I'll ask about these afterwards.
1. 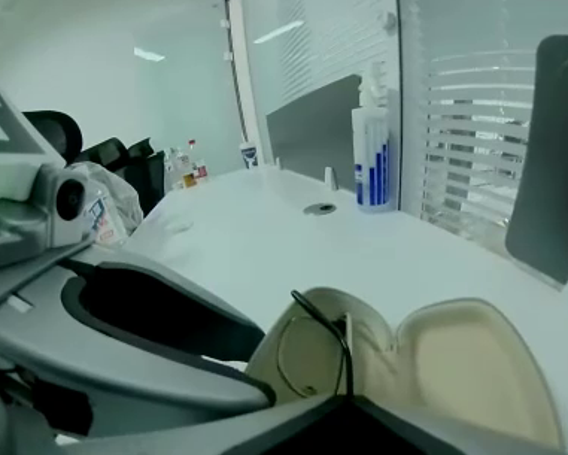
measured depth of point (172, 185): 1260mm.
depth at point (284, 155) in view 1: 980mm.
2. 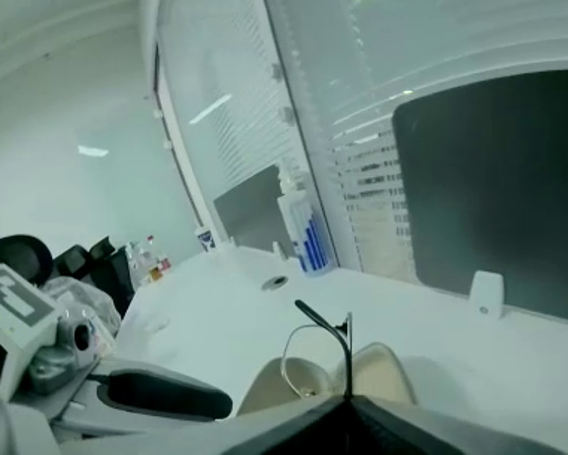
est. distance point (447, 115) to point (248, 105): 531mm.
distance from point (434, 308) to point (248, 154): 633mm.
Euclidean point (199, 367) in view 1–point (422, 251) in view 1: 287mm.
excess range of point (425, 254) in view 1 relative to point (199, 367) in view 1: 184mm.
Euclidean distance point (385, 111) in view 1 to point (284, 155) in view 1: 669mm.
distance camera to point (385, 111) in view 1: 339mm.
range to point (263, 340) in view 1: 121mm.
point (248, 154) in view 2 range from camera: 696mm.
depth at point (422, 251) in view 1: 260mm.
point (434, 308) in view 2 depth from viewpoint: 243mm.
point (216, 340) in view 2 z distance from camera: 392mm.
